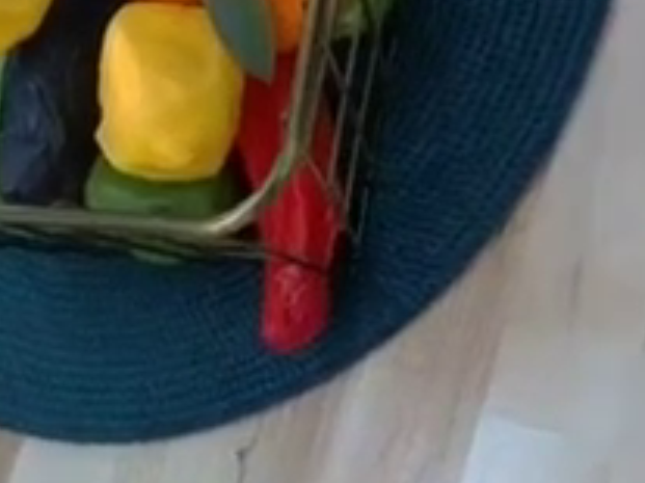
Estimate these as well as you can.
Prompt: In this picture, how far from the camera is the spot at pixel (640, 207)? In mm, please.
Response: 326 millimeters.

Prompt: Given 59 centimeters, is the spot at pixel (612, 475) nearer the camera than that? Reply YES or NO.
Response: YES.

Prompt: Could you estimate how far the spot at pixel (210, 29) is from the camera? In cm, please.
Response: 33.1 centimeters.

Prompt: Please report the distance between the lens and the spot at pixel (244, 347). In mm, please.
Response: 365 millimeters.

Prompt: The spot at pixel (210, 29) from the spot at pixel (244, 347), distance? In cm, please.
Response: 11.0 centimeters.

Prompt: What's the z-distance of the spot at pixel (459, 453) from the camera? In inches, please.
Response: 12.8 inches.

